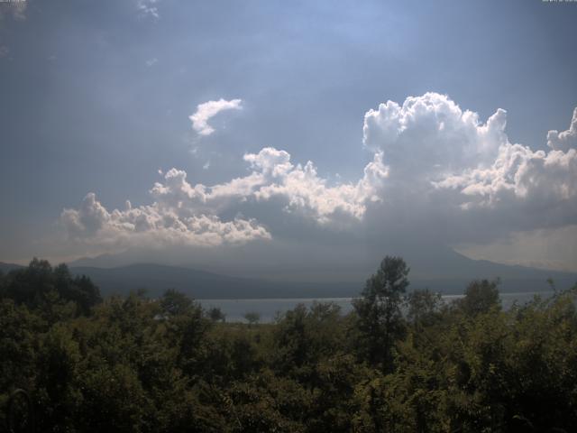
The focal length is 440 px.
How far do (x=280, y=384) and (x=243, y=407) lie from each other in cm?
276

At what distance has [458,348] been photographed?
11047mm

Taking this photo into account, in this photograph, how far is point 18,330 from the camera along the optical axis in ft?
86.3

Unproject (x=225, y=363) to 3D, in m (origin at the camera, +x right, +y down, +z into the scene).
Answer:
(-3.43, 8.03, 23.91)

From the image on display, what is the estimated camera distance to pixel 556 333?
30.9 feet

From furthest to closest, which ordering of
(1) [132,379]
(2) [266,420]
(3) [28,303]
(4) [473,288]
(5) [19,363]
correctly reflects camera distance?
(3) [28,303]
(4) [473,288]
(5) [19,363]
(1) [132,379]
(2) [266,420]

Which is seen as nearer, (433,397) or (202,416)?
(433,397)

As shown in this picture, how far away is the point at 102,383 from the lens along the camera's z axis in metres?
14.8

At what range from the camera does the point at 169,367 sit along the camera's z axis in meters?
20.3

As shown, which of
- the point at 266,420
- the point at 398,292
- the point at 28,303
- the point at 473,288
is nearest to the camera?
the point at 266,420

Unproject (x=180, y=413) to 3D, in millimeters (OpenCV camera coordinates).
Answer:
(-3689, 6745, 14938)

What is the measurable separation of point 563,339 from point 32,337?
19821 millimetres

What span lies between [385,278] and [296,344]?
12628 millimetres

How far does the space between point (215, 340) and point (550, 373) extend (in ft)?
62.8

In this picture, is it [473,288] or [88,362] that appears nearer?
[88,362]

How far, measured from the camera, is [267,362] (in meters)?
23.4

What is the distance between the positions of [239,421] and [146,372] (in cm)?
754

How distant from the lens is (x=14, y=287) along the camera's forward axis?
260ft

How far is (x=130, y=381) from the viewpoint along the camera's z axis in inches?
597

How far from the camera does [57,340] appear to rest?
51.5ft

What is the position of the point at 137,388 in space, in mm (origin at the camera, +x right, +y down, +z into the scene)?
(-5363, 6099, 15492)

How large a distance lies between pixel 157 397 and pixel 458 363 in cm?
1178

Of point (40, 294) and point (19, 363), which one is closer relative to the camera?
point (19, 363)
